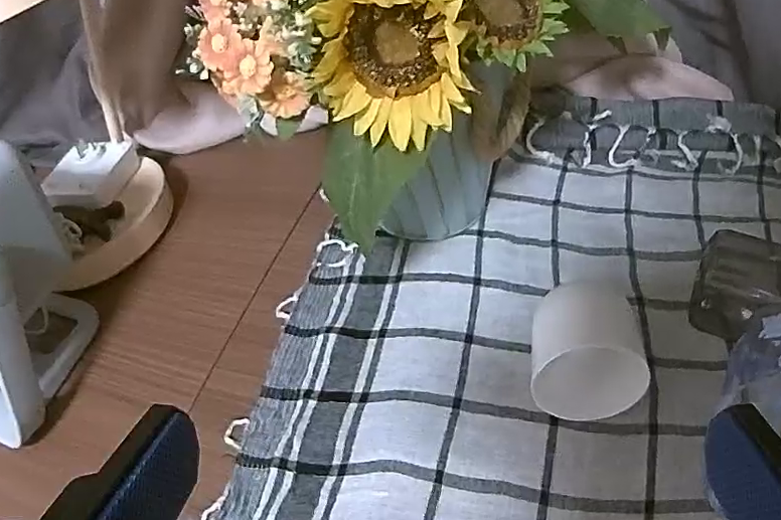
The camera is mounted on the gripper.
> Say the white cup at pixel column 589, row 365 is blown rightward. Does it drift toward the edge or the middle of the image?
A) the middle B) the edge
B
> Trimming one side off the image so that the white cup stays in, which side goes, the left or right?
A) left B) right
A
